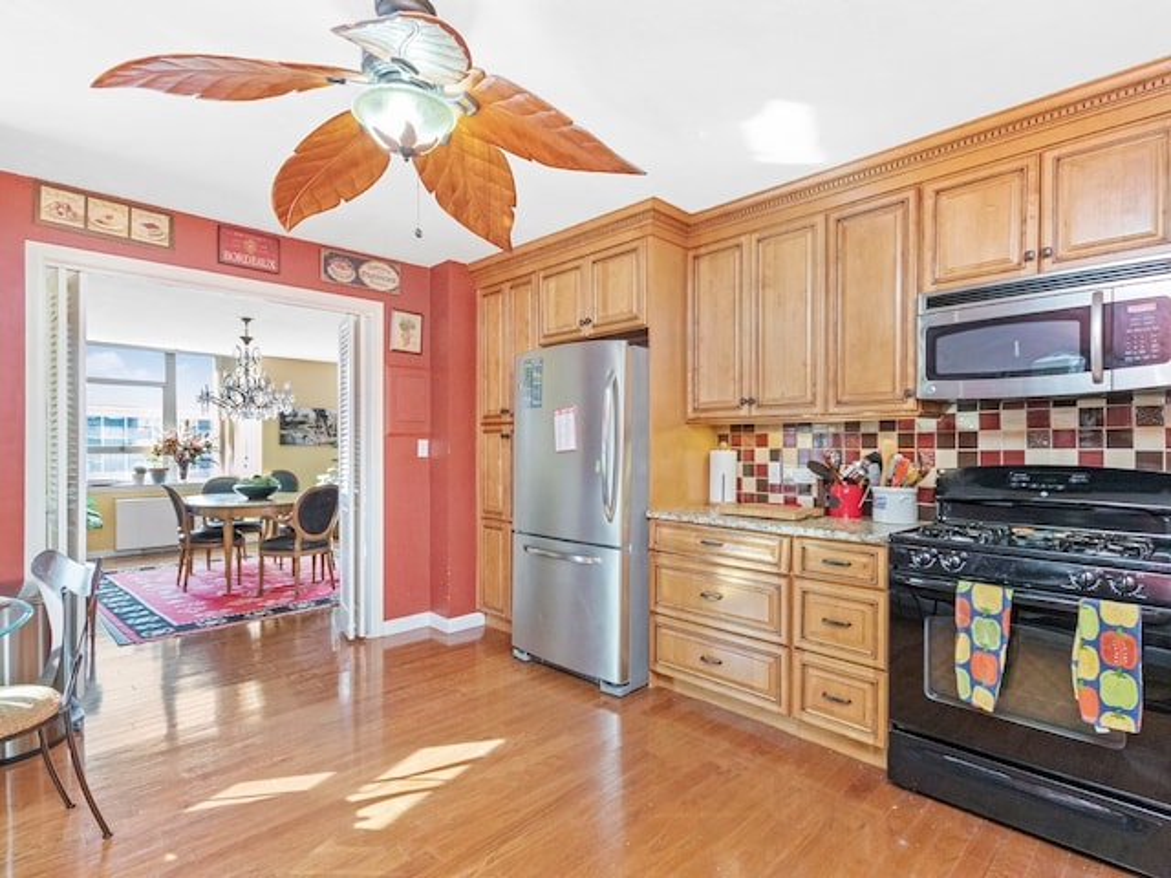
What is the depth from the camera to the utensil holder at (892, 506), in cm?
260.2
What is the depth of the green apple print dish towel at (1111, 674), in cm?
174.4
